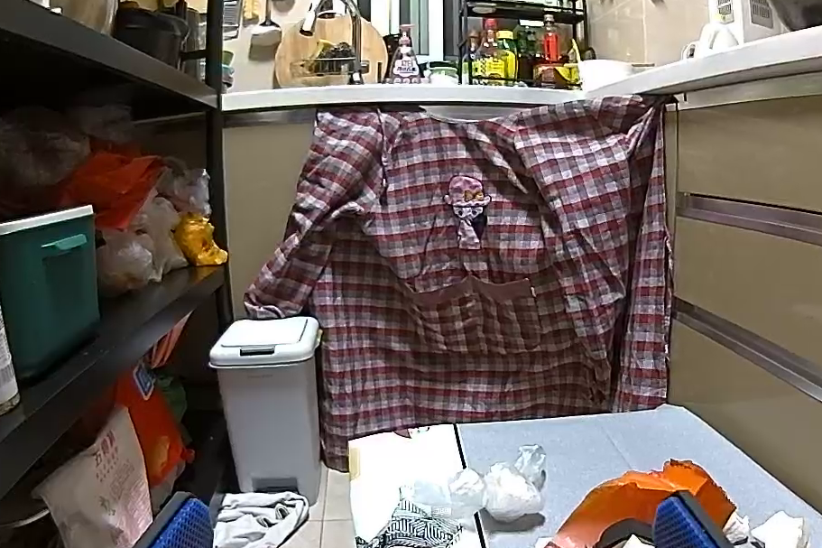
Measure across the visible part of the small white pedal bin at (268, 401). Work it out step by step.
True size ≈ 18.0 cm
Edges: (225, 411), (318, 409)
Size in the image = √((318 - 225)² + (411 - 409)²) = 93 px
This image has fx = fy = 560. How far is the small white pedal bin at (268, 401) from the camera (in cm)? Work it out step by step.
Depth = focal length · true size / size in the image = 560 · 18.0 / 93 = 108.4 cm
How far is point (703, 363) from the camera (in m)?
0.796
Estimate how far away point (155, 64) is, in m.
0.679
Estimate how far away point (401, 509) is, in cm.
53.4
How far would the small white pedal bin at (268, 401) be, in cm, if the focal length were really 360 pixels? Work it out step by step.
Depth = focal length · true size / size in the image = 360 · 18.0 / 93 = 69.7 cm
